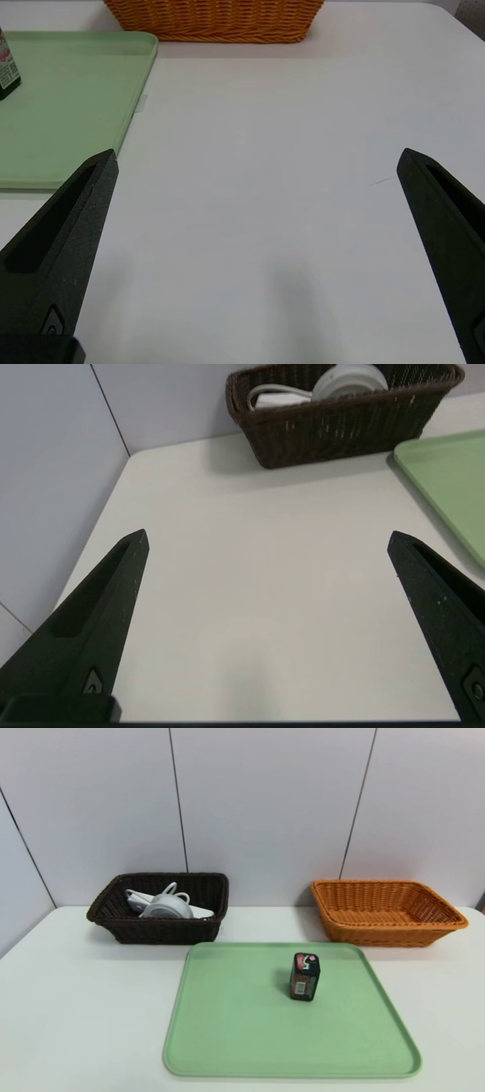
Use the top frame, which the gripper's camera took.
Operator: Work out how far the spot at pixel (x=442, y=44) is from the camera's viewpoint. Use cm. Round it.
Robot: 46 centimetres
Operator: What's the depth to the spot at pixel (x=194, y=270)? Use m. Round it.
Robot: 0.21 metres
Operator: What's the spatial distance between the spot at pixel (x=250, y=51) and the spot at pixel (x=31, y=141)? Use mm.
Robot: 262 millimetres
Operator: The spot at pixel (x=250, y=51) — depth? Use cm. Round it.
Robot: 44 centimetres
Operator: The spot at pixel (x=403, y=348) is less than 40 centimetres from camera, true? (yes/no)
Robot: yes
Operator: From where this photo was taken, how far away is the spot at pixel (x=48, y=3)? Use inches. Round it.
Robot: 22 inches
